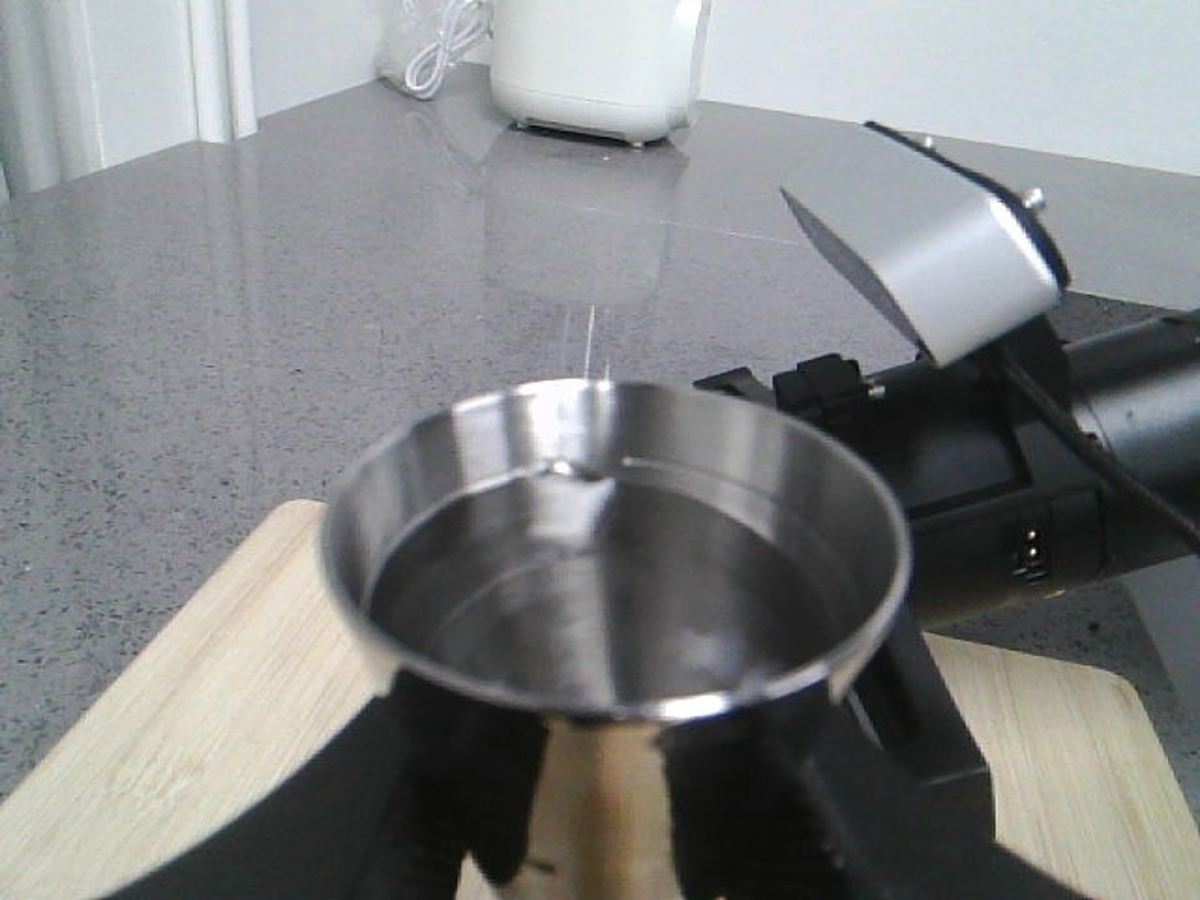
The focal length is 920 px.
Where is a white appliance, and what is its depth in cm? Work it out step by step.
Position in the image: (589, 66)
Opposite edges: (492, 72), (698, 72)
Size in pixels = 698 − 492 = 206 px
Actual size ≈ 20.6 cm
Depth = focal length × actual size ÷ size in pixels = 920 × 20.6 ÷ 206 = 92.0 cm
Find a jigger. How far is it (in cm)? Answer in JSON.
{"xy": [614, 591], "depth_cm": 10.1}
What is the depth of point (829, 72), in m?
1.170
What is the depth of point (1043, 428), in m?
0.203
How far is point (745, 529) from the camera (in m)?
0.098
